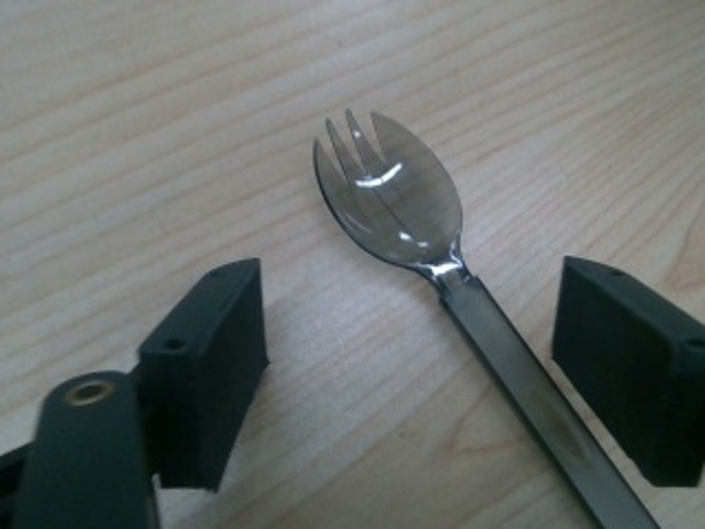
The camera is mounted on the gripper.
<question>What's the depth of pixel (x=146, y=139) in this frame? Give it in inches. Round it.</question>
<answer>Estimated at 5 in.</answer>
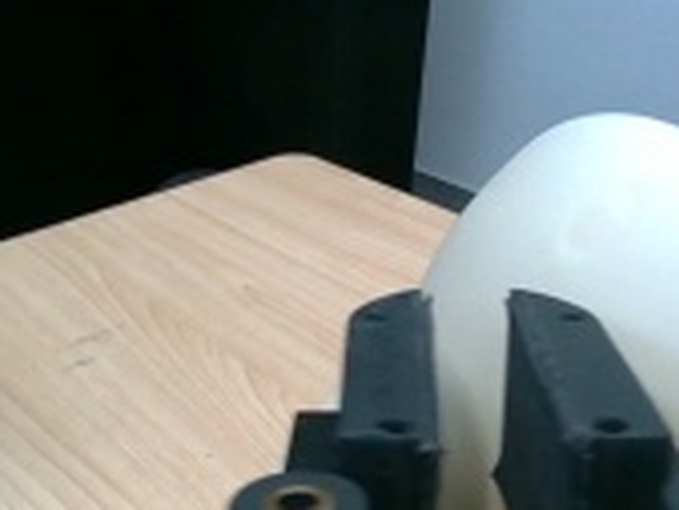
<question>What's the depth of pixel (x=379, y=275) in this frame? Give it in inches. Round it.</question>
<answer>Estimated at 22 in.</answer>
